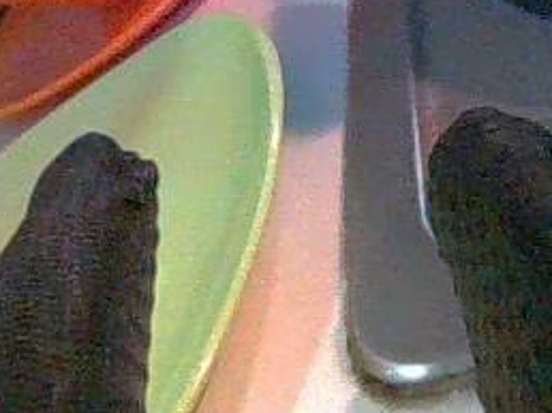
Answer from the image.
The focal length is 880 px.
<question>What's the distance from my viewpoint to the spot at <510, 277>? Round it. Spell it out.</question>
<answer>eight centimetres</answer>
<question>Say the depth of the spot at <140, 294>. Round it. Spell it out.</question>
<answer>nine centimetres</answer>
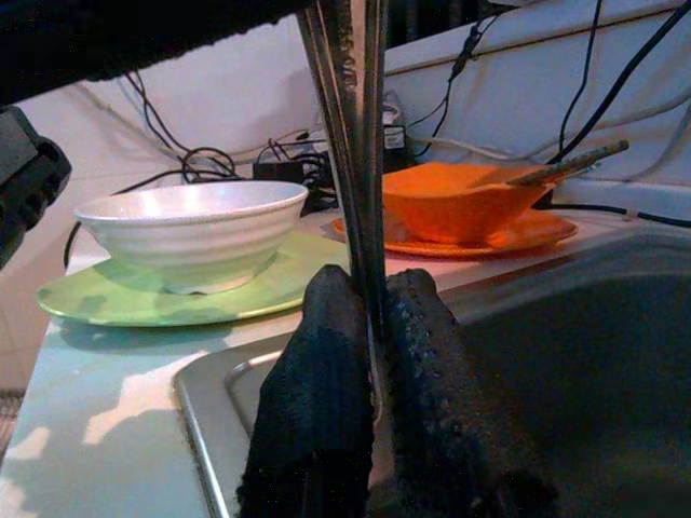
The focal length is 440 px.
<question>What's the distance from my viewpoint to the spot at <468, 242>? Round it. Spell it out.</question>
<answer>forty centimetres</answer>
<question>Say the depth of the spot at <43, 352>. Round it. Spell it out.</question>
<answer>twenty-seven centimetres</answer>
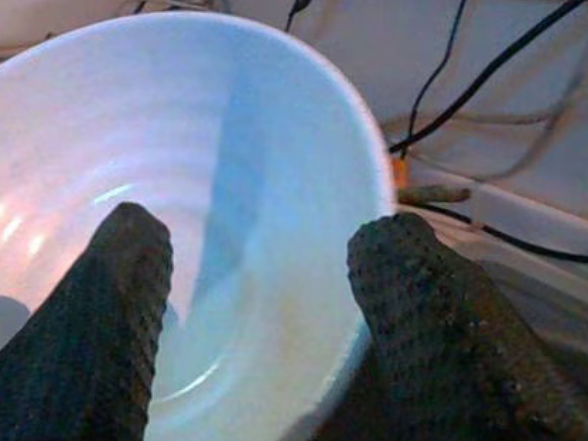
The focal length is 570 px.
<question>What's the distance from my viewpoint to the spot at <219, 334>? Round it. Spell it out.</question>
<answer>eighteen centimetres</answer>
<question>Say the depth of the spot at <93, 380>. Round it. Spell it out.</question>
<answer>six centimetres</answer>
